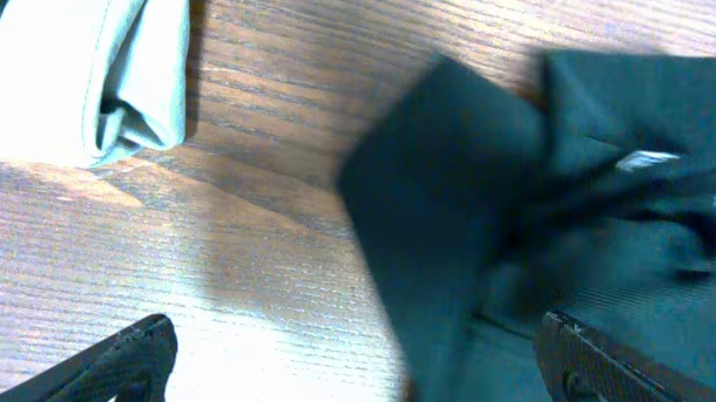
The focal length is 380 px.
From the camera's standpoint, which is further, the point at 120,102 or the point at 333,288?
the point at 333,288

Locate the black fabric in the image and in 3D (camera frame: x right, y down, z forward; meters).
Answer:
(494, 222), at (0.070, 0.011, 0.196)

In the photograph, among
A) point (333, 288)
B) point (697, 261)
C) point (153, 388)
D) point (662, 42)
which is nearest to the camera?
point (153, 388)

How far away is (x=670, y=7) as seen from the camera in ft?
0.759

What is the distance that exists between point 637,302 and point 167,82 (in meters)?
0.246

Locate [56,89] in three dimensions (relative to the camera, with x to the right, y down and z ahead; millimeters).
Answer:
(-106, -39, 133)

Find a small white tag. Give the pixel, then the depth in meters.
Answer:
[648,161], 0.210 meters

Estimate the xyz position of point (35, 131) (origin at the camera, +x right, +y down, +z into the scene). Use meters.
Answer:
(-0.115, -0.025, 0.134)

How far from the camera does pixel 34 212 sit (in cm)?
16.2

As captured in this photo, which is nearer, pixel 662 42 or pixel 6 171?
pixel 6 171

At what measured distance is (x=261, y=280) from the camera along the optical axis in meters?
0.174

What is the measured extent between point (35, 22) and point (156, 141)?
0.058 metres

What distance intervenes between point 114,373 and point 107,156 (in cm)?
10.0

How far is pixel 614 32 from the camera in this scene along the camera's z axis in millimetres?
222

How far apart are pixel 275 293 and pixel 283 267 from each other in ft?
0.040

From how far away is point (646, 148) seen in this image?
21.2 centimetres

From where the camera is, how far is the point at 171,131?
6.23 inches

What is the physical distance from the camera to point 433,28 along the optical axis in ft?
0.665

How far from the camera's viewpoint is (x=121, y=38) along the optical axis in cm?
14.4
